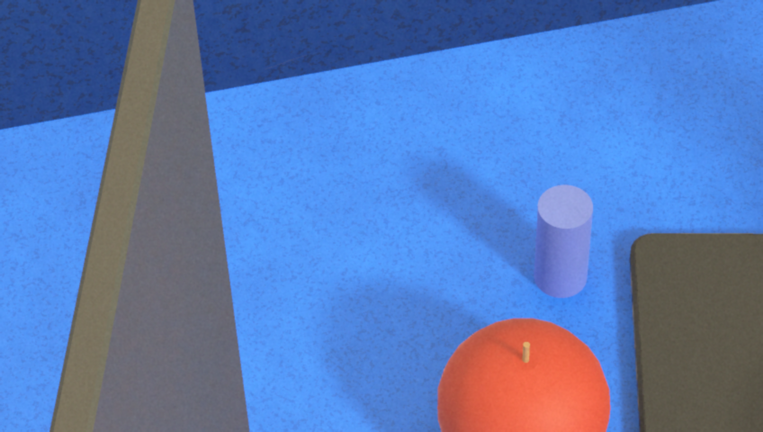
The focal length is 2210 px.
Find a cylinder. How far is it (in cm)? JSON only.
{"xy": [562, 240], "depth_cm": 88.3}
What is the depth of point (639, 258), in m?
0.915
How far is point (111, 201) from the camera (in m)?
0.437
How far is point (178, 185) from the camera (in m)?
0.489
